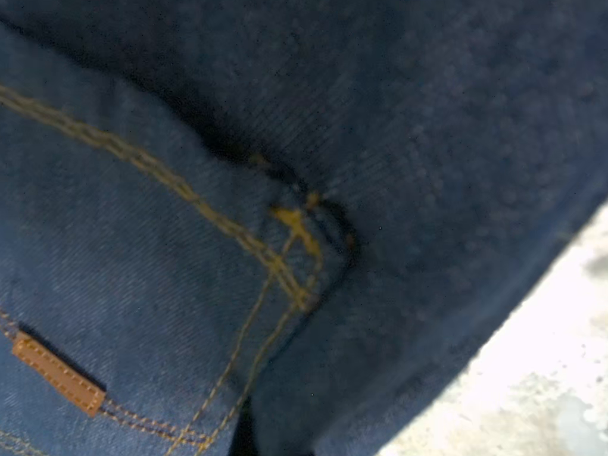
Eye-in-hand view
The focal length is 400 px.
**Question:** Would you say the spot at pixel (563,269) or the spot at pixel (489,405) is farther from the camera?
**Answer:** spot at pixel (489,405)

**Question:** Would you say the spot at pixel (122,438) or the spot at pixel (576,332) is farther from the camera?
**Answer:** spot at pixel (122,438)

**Question:** Would you say the spot at pixel (64,319) or the spot at pixel (114,68) is farther from the camera?
**Answer:** spot at pixel (64,319)

**Question:** Could you tell me how far apart the spot at pixel (64,319) and the spot at pixel (122,438) really are in centimeters? Digits only.
**Answer:** 4.0

**Question:** Estimate the camera's range to the spot at pixel (589,324). (Unit: centimeters) Digits only.
**Answer:** 8.4

**Question:** Tell me the distance between the spot at pixel (589,324) and the spot at pixel (114,68). (Unit: centimeters) Digits only.
**Answer:** 10.0

